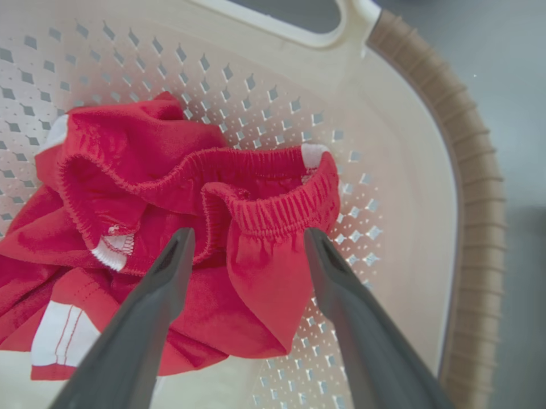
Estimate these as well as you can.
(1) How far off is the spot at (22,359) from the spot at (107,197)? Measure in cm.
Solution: I get 16.6 cm.
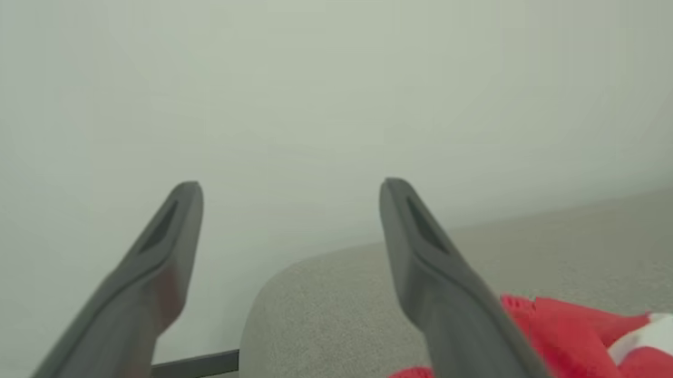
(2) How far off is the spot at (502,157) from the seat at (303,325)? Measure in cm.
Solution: I get 54.0 cm.
